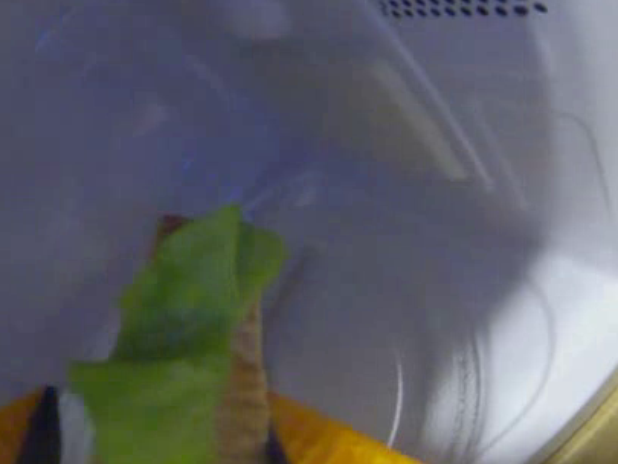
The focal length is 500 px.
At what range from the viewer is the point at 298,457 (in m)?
0.10

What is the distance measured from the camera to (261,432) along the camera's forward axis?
0.359 feet

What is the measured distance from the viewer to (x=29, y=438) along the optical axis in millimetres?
91

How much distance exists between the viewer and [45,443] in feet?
0.31
